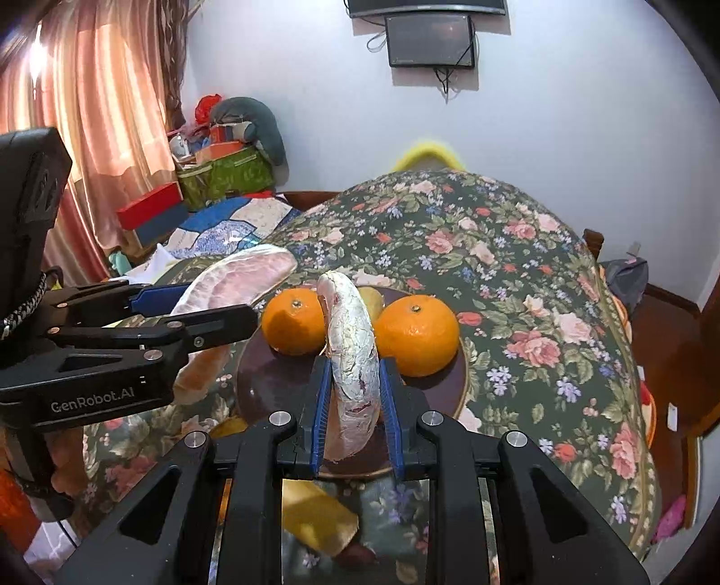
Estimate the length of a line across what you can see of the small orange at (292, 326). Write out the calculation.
Actual size ≈ 5.8 cm
Endpoints: (287, 289), (297, 355)
Size in pixels = √((297 − 287)² + (355 − 289)²) = 67 px
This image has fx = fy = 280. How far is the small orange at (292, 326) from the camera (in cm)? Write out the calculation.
Depth = focal length × actual size / size in pixels = 280 × 5.8 / 67 = 24.2 cm
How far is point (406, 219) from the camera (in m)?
0.454
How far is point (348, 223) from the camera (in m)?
0.501
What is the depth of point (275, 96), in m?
1.307
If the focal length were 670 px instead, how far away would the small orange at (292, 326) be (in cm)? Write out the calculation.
Depth = focal length × actual size / size in pixels = 670 × 5.8 / 67 = 58.0 cm
